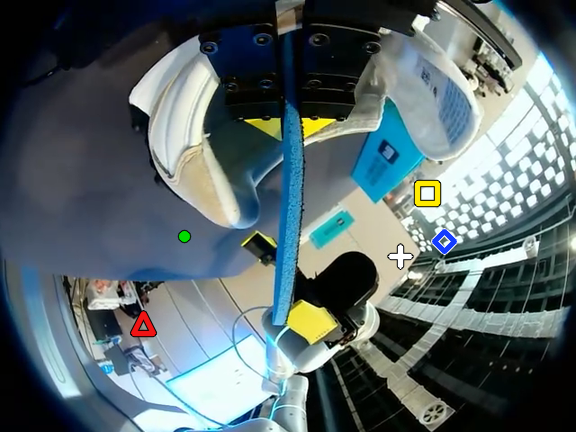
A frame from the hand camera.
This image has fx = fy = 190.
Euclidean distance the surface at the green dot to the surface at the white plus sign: 2.58 metres
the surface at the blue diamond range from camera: 5.40 metres
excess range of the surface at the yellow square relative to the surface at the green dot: 5.33 metres
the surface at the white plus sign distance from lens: 2.18 metres
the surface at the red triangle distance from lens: 1.66 metres
